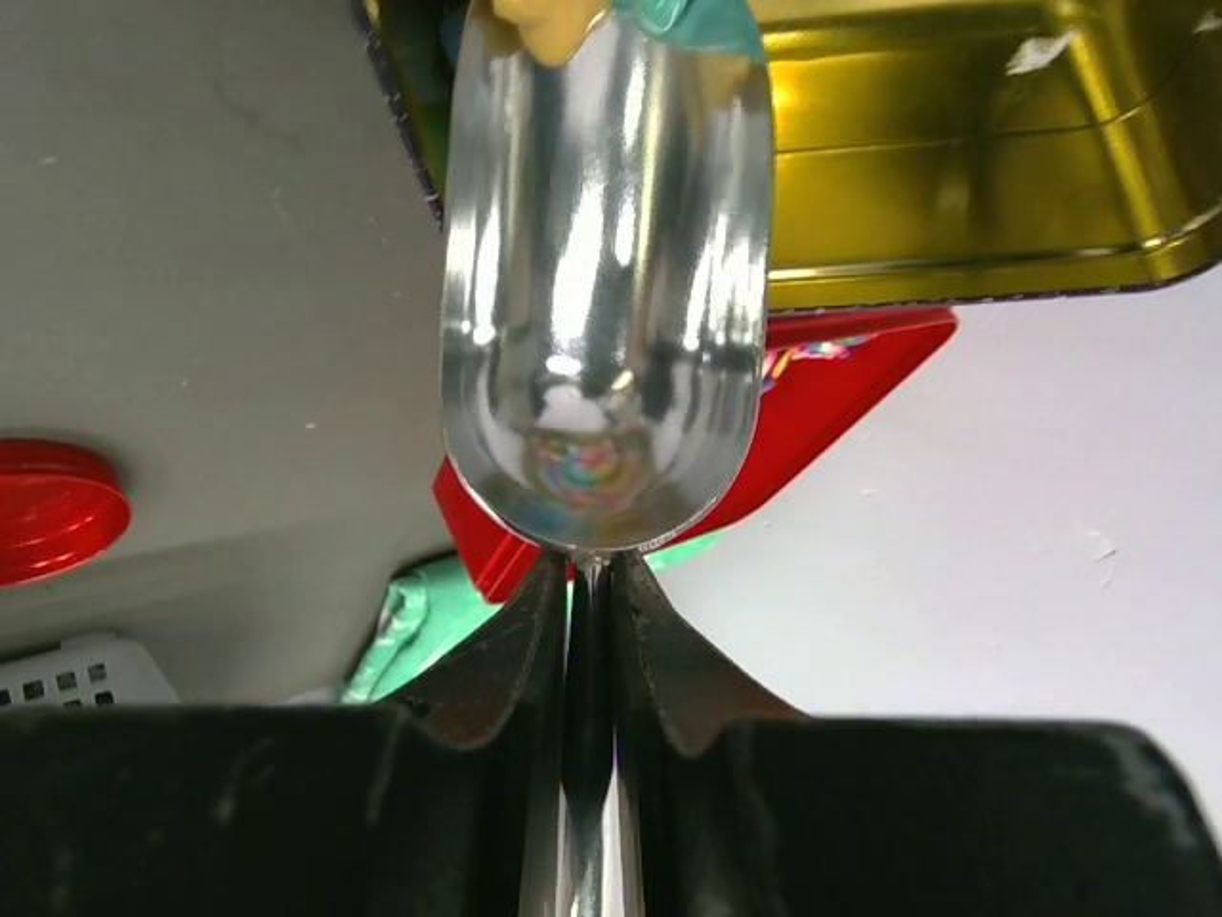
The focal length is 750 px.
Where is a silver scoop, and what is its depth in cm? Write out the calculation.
Pixel: (600, 287)
Endpoints: (449, 453), (737, 470)
Apparent size = sqrt((737 - 449)^2 + (470 - 453)^2) = 289 px
Actual size: about 4.7 cm
Depth = focal length * actual size / apparent size = 750 * 4.7 / 289 = 12.2 cm
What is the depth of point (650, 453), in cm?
12.0
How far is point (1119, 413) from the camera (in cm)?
40.4
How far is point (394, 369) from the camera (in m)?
0.260
